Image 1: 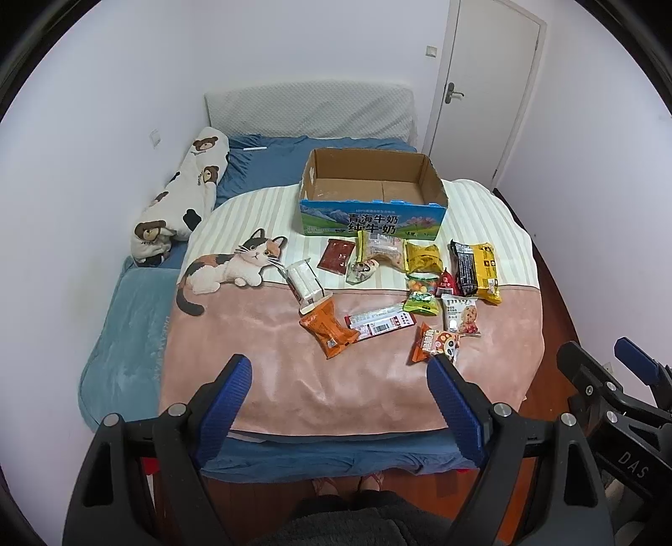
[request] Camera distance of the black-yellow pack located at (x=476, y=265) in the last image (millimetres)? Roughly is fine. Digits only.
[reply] 536
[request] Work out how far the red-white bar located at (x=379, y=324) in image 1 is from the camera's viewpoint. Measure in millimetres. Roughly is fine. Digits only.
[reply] 514
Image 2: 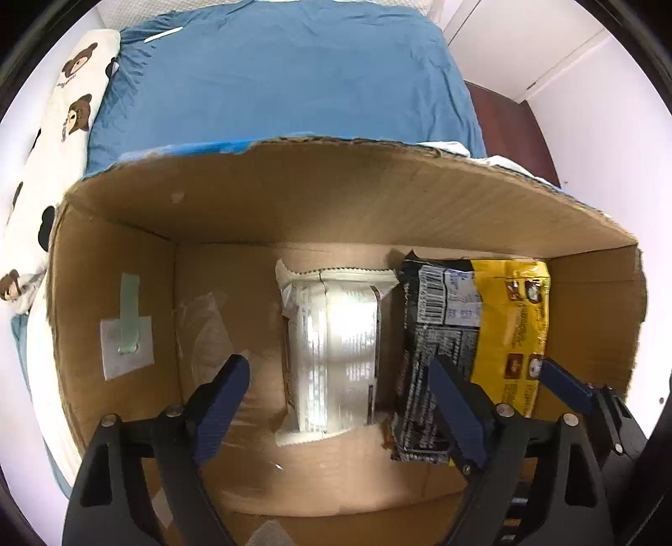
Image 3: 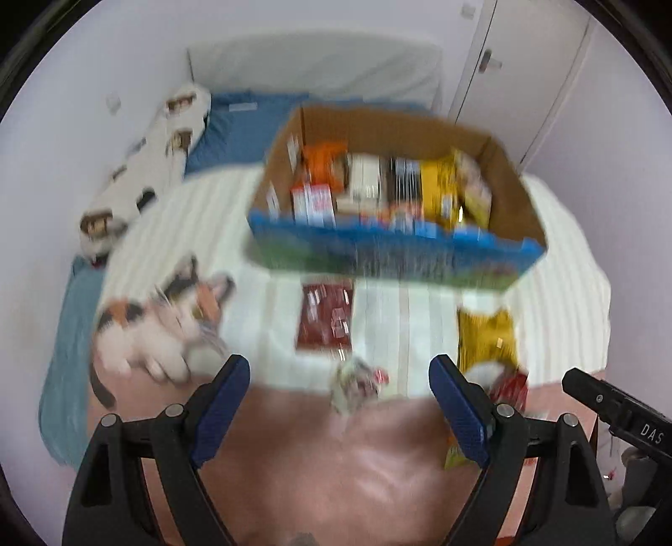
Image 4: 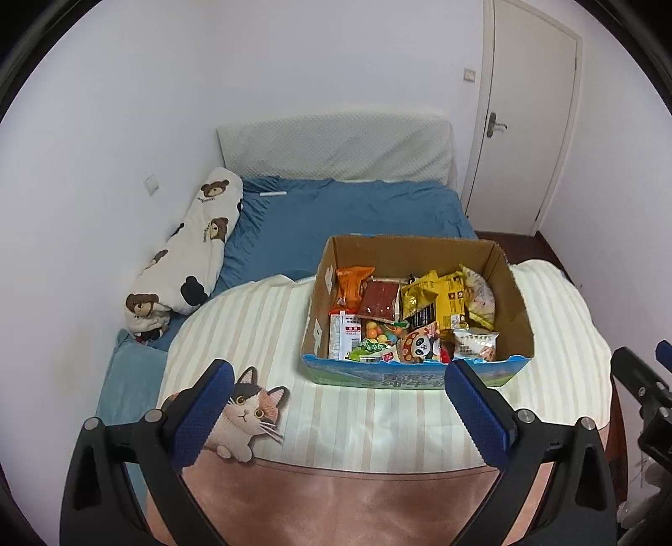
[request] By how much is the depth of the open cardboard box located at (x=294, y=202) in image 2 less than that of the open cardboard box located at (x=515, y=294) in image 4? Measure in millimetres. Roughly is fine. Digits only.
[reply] 260
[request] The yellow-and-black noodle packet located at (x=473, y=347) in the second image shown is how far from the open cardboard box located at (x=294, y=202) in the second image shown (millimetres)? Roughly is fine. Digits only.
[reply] 130
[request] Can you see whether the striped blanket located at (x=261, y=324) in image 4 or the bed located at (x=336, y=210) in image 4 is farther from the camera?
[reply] bed
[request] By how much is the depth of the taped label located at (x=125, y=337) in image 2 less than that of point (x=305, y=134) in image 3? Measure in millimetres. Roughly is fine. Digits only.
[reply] 273
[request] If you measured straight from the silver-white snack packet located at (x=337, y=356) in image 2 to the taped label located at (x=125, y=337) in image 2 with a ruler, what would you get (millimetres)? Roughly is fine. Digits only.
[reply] 116
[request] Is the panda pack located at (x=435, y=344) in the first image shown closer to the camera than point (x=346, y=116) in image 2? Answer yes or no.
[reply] yes
